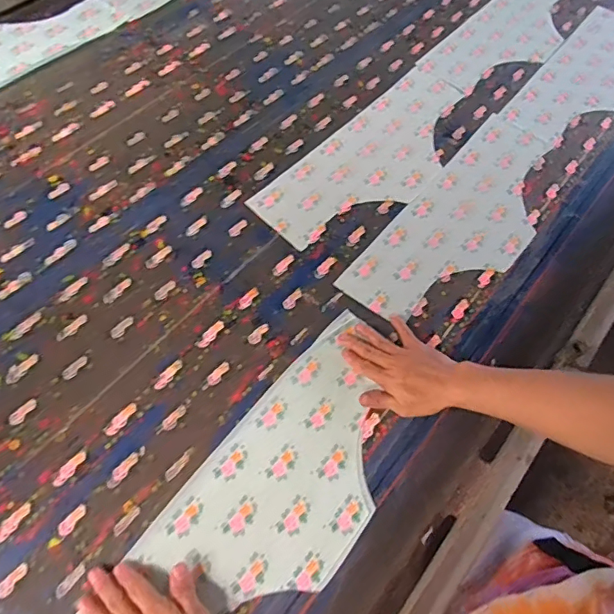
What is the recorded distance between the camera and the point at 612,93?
86.8cm

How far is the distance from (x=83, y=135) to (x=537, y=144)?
2.658 feet

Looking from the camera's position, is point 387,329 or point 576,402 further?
point 387,329

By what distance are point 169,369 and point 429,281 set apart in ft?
1.296

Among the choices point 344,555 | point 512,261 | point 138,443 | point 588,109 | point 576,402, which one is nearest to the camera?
point 576,402

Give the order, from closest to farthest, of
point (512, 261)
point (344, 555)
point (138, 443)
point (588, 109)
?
point (344, 555) < point (138, 443) < point (512, 261) < point (588, 109)

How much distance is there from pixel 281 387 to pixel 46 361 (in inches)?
12.52

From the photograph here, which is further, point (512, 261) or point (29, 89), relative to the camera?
point (29, 89)

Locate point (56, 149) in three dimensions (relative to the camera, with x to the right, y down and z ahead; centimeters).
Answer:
(-42.0, -27.1, 86.4)

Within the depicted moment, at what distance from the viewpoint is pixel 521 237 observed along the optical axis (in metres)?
0.746

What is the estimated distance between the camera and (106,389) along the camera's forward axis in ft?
2.205

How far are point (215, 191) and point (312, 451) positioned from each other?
45.2cm

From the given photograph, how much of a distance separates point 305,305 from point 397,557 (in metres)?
0.351

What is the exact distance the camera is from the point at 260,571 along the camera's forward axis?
0.571 m

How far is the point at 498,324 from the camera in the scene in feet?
2.298

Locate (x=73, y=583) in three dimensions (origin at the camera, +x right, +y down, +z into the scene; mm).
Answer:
(-252, 304, 578)

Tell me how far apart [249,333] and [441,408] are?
11.23 inches

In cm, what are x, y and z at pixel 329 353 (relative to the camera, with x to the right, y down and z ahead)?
(3.5, 6.5, 67.7)

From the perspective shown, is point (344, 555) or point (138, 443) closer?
point (344, 555)

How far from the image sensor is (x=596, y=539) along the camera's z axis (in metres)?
1.300

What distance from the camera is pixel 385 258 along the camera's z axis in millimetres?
743

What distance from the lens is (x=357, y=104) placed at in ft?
2.924

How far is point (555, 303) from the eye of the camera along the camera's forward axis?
762 mm
